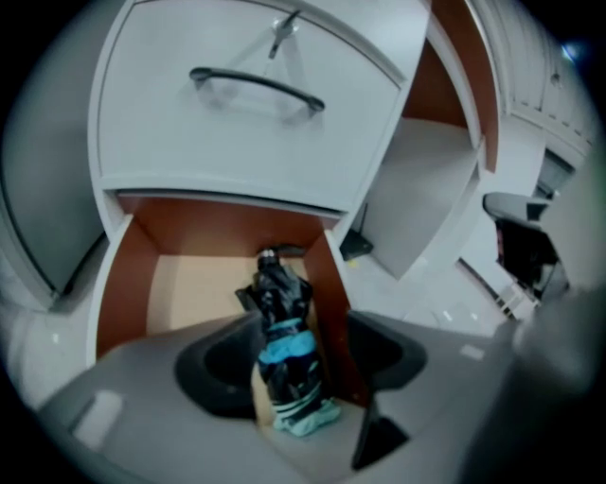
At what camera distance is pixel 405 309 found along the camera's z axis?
0.504 m

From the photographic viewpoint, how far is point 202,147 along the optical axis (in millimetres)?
91

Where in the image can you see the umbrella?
(281,307)

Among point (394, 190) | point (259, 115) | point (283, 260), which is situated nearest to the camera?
point (259, 115)

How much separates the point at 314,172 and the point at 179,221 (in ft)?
0.563

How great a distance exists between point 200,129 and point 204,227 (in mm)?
115

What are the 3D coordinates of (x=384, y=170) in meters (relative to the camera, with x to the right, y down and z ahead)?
(0.407, -0.366, 0.634)

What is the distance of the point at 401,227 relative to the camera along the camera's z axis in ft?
1.913

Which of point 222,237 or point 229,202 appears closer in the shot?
point 229,202

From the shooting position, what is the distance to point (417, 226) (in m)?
0.522

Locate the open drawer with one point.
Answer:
[128,275]

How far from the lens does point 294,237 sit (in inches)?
8.64

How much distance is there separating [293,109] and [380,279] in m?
0.666

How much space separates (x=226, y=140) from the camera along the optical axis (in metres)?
0.097

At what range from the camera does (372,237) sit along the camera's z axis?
70.7 centimetres

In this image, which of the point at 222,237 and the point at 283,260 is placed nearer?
the point at 222,237

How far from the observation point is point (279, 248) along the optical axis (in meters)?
0.228

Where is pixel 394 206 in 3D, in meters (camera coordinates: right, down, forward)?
(0.422, -0.167, 0.606)

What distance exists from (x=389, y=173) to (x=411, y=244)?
36.4 cm
